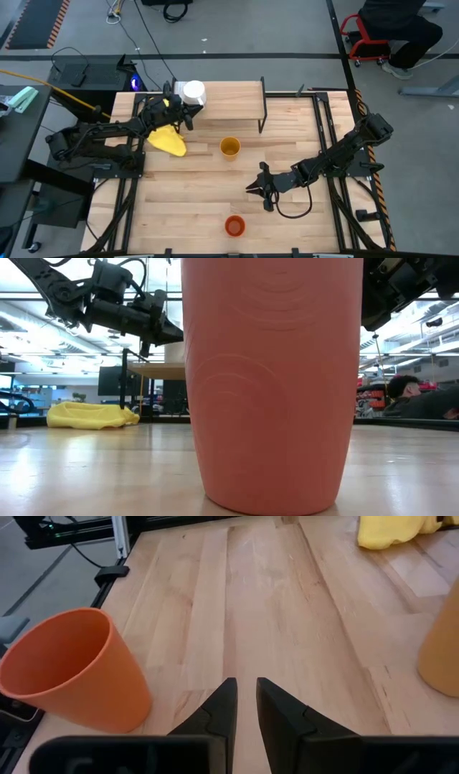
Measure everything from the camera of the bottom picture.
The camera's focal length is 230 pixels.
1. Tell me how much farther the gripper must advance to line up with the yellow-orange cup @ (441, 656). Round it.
Approximately 0.07 meters.
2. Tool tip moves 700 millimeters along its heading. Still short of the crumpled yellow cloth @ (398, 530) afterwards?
No.
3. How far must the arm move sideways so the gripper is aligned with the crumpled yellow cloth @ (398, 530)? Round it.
0.24 meters right.
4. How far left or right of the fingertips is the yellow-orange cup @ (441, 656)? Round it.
0.15 meters right.
